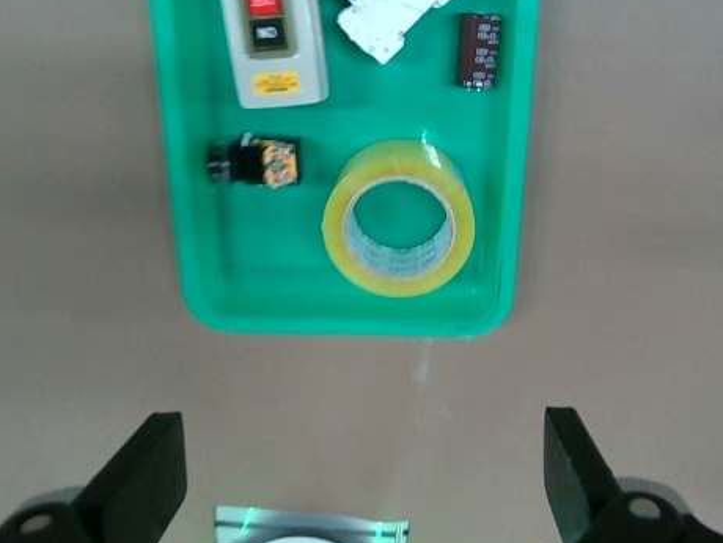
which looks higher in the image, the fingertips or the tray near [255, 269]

The tray near [255, 269]

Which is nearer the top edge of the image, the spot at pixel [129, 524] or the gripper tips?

The gripper tips

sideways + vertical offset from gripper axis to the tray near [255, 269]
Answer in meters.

Left by 0.116 meters; down by 0.034 meters

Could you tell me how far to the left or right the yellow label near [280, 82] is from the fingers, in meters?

Left by 0.074 meters

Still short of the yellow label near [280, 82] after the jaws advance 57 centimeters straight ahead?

No

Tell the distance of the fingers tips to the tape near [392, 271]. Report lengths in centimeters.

About 30.2 centimeters

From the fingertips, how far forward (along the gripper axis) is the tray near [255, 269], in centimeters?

About 34.4 centimeters

